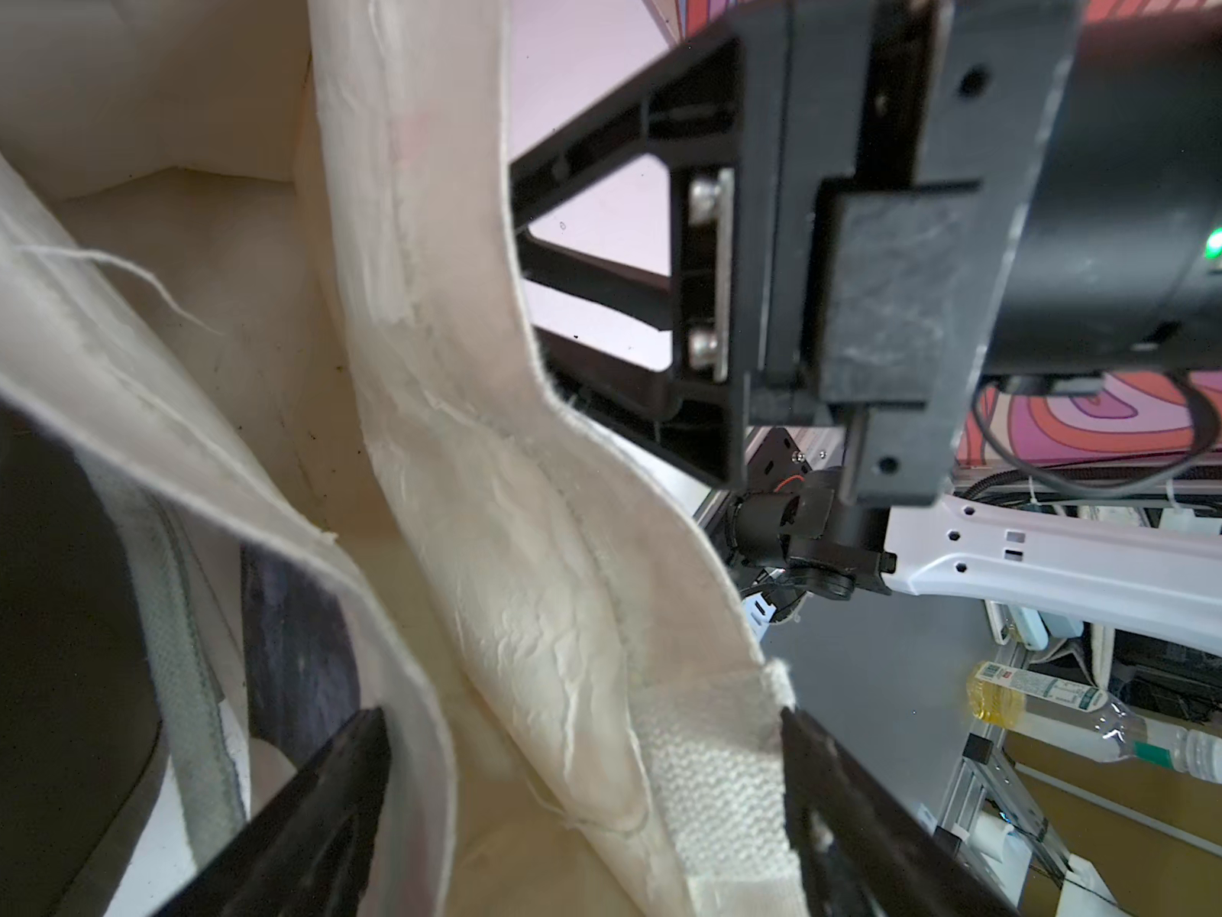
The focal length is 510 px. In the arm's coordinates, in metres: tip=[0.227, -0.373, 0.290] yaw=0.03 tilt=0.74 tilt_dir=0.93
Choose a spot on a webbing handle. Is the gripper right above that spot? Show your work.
Webbing handle: at (707, 753)
Spot straight below the gripper: (373, 570)
Error right in the image ≈ 0.022 m
Error up in the image ≈ -0.004 m
Image right, in the arm's axes = (cos(yaw), sin(yaw)) = (cos(0.03), sin(0.03)) = (1.000, 0.030)
Image up, in the arm's axes = (-sin(yaw), cos(yaw)) = (-0.030, 1.000)
Move = error right * image right + error up * image up = 0.022 * (1.000, 0.030) + (-0.004) * (-0.030, 1.000) = (0.022, -0.003) m
Goal = tip + move = (0.227, -0.373) + (0.022, -0.003) = (0.249, -0.376) m
Length of the move = sqrt(0.022^2 + (-0.003)^2) = 0.022 m
Lined up (within 0.02 m)? 0.022 >= 0.02, so no
